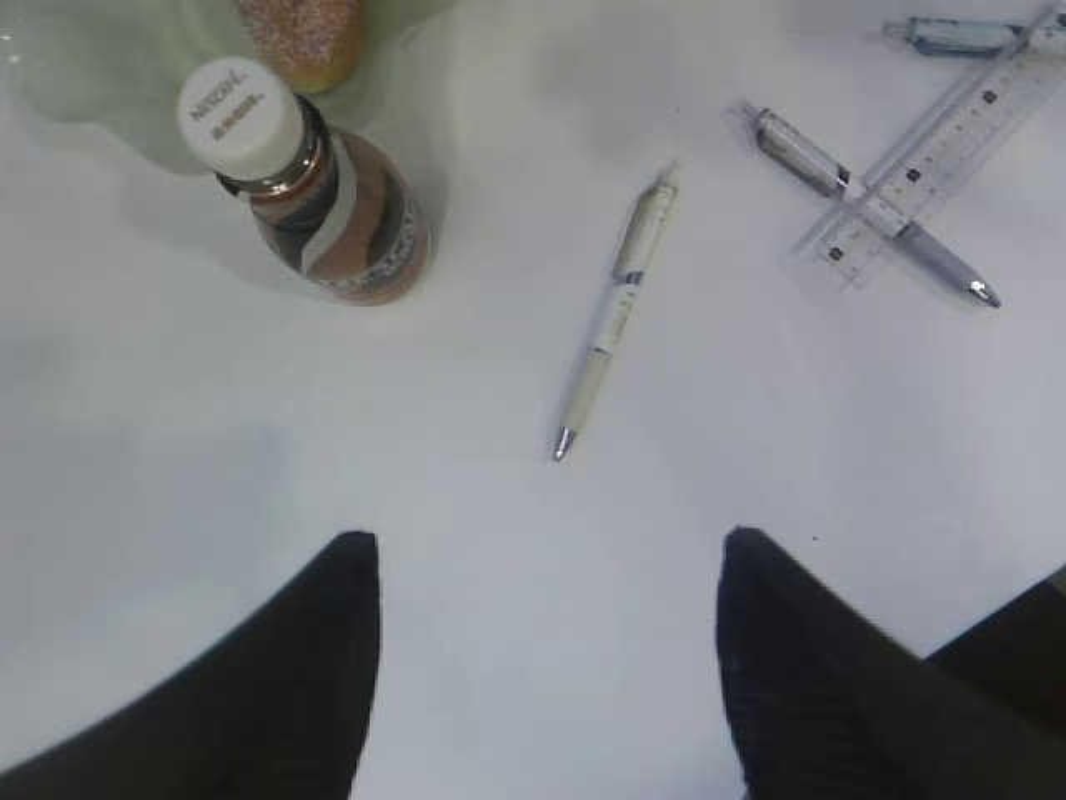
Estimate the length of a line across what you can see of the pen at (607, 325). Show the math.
Actual size ~ 14.7 cm
Edges: (556, 462), (667, 169)
Size in pixels = sqrt((667 - 556)**2 + (462 - 169)**2) = 313 px
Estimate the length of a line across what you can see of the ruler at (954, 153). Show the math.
Actual size ~ 3.3 cm
Edges: (921, 121), (973, 172)
Size in pixels = sqrt((973 - 921)**2 + (172 - 121)**2) = 73 px
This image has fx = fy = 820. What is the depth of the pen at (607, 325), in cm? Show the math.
Distance from the camera = focal length * actual size / size in pixels = 820 * 14.7 / 313 = 38.5 cm
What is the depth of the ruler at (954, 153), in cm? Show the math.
Distance from the camera = focal length * actual size / size in pixels = 820 * 3.3 / 73 = 37.1 cm
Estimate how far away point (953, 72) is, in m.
0.384
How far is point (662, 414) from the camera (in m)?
0.376
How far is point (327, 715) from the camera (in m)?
0.095
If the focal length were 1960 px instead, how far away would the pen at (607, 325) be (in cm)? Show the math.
Distance from the camera = focal length * actual size / size in pixels = 1960 * 14.7 / 313 = 92.1 cm
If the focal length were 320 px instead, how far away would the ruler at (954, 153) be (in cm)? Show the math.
Distance from the camera = focal length * actual size / size in pixels = 320 * 3.3 / 73 = 14.5 cm
